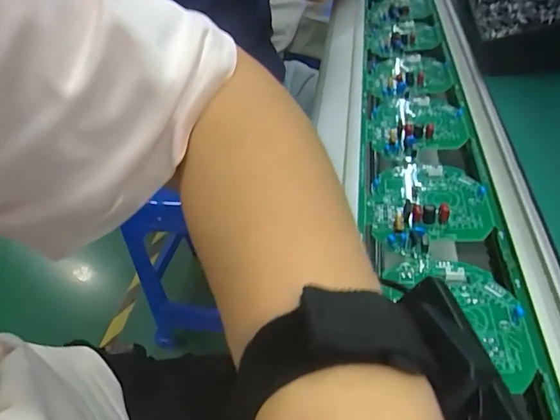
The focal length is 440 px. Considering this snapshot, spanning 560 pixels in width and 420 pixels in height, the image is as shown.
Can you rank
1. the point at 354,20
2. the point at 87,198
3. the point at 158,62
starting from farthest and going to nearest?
the point at 354,20
the point at 87,198
the point at 158,62

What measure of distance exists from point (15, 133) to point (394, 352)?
14.6cm

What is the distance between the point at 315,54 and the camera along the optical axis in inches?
50.00

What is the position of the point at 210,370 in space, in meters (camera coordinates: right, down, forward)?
(-0.064, 0.147, 0.399)

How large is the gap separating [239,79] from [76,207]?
3.71 inches

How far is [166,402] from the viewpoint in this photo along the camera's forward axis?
1.306 feet

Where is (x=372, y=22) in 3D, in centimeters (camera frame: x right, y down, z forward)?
(12.8, -26.0, 60.2)

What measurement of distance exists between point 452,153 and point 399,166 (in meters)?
0.088

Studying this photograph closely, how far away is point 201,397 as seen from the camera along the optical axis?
15.56 inches

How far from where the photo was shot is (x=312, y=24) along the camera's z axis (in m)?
1.257

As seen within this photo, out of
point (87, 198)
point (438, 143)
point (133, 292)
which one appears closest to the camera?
point (87, 198)

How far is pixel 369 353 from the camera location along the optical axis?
0.122 metres

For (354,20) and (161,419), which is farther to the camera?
(354,20)

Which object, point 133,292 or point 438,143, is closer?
point 438,143

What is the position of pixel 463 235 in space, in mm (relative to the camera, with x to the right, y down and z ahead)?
(124, 17, 294)

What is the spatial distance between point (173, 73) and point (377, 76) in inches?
13.86

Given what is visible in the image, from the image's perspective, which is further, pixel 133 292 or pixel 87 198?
pixel 133 292

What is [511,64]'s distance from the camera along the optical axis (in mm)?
405

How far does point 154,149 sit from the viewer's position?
19.2 centimetres

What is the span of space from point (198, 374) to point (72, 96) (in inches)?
12.25

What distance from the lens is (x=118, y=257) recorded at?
3.805ft

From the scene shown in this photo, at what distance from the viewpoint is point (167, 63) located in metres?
0.172

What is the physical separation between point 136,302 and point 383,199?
3.582 ft
